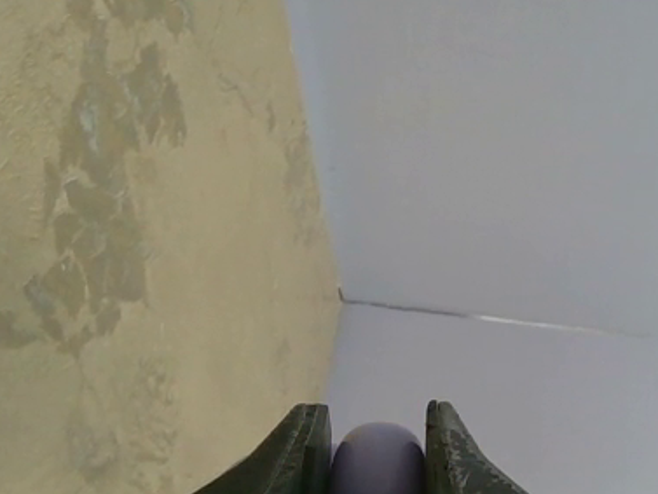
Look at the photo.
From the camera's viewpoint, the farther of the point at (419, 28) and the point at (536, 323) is the point at (536, 323).
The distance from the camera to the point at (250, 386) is 20.8 inches.
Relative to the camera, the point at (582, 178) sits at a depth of 25.4 inches.
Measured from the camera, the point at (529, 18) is 20.2 inches away.
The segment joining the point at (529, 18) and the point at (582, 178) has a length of 7.6 inches.
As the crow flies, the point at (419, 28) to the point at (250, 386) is 12.2 inches.
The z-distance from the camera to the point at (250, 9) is 17.7 inches.
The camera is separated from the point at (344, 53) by 22.7 inches.
